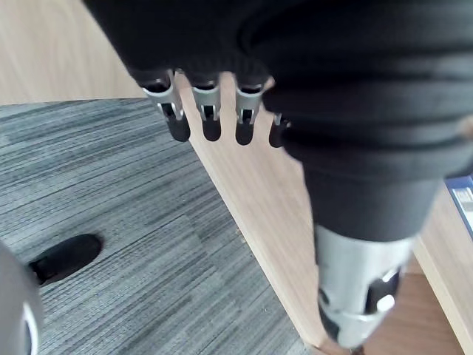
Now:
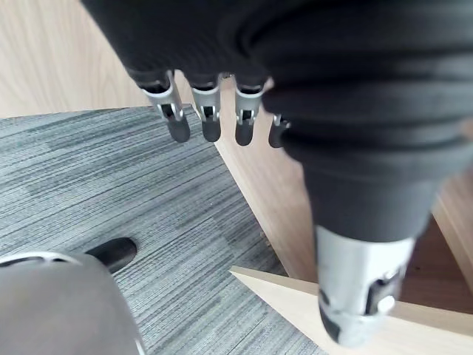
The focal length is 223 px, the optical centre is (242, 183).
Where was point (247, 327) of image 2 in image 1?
[219, 325]
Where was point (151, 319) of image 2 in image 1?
[117, 319]
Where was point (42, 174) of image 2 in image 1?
[1, 169]
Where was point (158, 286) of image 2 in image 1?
[124, 286]
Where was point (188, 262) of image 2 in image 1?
[157, 261]
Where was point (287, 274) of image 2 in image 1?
[262, 272]
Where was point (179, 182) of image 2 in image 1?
[150, 178]
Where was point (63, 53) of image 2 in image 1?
[11, 40]
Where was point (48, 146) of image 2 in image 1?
[7, 139]
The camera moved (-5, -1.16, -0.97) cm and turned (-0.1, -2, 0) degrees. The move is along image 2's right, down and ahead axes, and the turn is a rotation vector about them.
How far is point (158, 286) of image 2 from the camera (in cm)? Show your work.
Match in image 1: (124, 286)
Lens distortion: small
Without the rotation = (124, 286) rotated by (0.1, 2, 0) degrees = (134, 284)
Parallax in x = 134 - 158 = -24 px
Pixels from centre = 134 - 242 = -108 px
Depth = (focal length * move right - pixels from centre * move ahead) / parallax = (223 * (-5) - (-108) * (-0.97)) / (-24) = (-1115 - 104.76) / (-24) = -1219.76 / (-24) = 50.8 cm
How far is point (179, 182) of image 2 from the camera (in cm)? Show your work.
Match in image 1: (150, 178)
Lens distortion: small
Without the rotation = (150, 178) rotated by (0.1, 2, 0) degrees = (159, 178)
Parallax in x = 159 - 179 = -20 px
Pixels from centre = 159 - 242 = -83 px
Depth = (focal length * move right - pixels from centre * move ahead) / parallax = (223 * (-5) - (-83) * (-0.97)) / (-20) = (-1115 - 80.51) / (-20) = -1195.51 / (-20) = 59.8 cm
